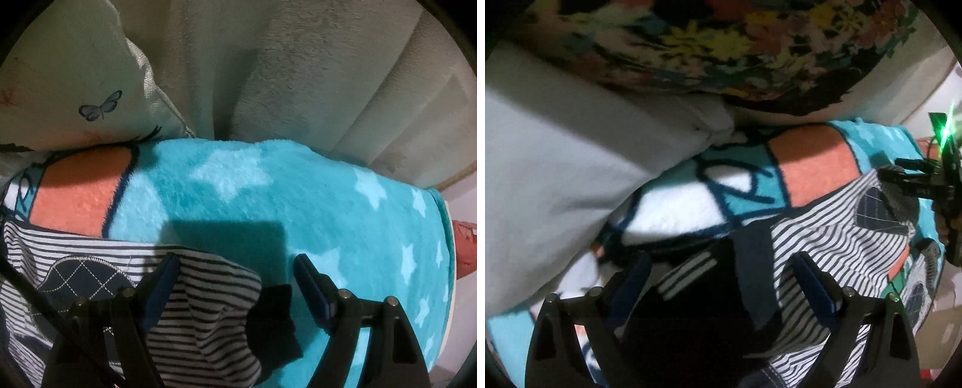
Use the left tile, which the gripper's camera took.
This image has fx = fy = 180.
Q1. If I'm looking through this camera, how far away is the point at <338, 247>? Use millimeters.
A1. I'd say 134 millimeters.

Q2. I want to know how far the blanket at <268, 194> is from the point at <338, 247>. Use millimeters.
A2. It comes to 75 millimeters.

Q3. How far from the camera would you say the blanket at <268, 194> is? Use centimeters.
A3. 14.1 centimeters from the camera.

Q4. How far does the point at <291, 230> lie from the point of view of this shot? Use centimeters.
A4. 13.4 centimeters or so.

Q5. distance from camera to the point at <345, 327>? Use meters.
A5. The point at <345, 327> sits about 0.048 meters away.

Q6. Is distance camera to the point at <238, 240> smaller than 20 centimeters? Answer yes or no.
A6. Yes.

